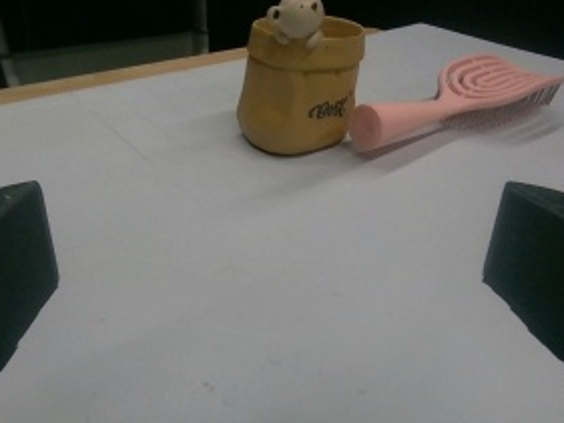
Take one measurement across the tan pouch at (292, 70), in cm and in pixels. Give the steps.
Actual size: about 7.4 cm
Edge pixels: (248, 62), (357, 82)
Size in the image = sqrt((357 - 248)^2 + (82 - 62)^2) = 111 px
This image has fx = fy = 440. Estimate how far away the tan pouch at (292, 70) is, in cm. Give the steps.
Distance = focal length * actual size / size in the image = 440 * 7.4 / 111 = 29.3 cm
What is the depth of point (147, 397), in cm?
15.5
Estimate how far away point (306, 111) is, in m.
0.284
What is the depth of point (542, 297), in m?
0.077
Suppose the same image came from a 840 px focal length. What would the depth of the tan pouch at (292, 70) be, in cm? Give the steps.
Distance = focal length * actual size / size in the image = 840 * 7.4 / 111 = 56.0 cm
